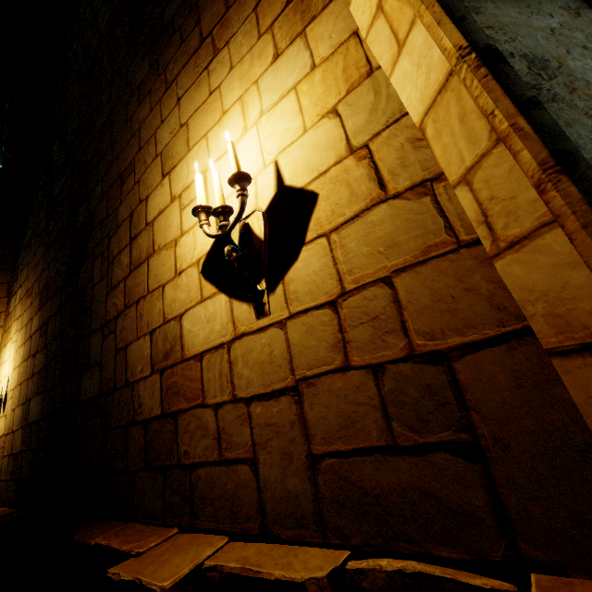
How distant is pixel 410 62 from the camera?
1.23m

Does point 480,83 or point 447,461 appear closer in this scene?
point 480,83

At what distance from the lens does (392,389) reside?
45.5 inches

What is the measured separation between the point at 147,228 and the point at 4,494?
4624 millimetres

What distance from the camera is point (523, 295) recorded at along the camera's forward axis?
93 centimetres

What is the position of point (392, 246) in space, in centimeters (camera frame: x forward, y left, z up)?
(124, -40, 21)

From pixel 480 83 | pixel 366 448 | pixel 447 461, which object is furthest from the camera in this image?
pixel 366 448

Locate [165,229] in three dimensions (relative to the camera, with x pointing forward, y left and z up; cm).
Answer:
(249, 110, 56)

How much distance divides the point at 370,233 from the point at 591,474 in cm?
103

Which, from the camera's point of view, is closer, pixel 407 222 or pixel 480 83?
pixel 480 83

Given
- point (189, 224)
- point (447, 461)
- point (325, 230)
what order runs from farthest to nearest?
point (189, 224) > point (325, 230) > point (447, 461)

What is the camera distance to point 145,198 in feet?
9.30

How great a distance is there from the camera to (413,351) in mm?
1127

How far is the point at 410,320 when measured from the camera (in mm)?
1149

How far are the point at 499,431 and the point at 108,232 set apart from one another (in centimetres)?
381

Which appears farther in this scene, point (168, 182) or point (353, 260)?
point (168, 182)

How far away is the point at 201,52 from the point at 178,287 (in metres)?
2.12

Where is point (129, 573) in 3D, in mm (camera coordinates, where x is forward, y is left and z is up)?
(1422, 802, -1335)

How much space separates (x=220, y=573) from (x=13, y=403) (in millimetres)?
5310

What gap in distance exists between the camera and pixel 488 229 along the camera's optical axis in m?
1.00

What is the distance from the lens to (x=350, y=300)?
1331 mm

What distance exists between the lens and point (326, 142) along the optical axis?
1.55m

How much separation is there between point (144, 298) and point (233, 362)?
1273 millimetres
